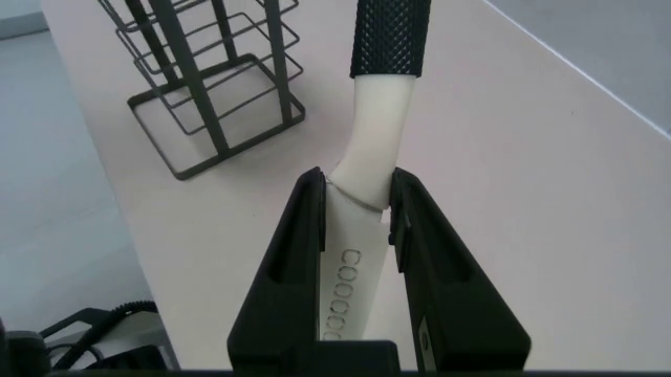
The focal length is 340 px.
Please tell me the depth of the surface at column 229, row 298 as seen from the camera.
roughly 11 in

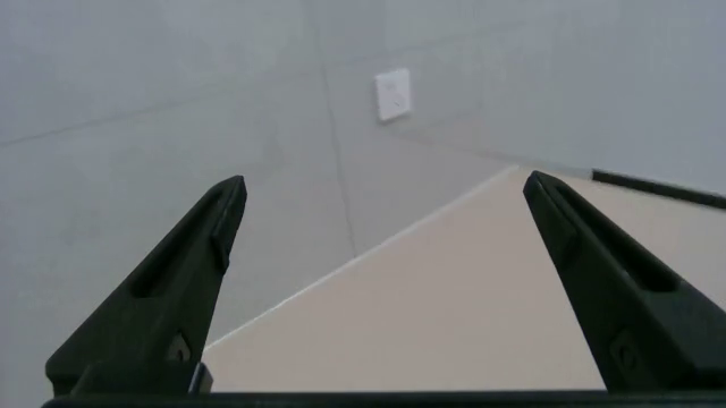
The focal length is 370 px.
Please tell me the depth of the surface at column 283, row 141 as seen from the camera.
roughly 24 in

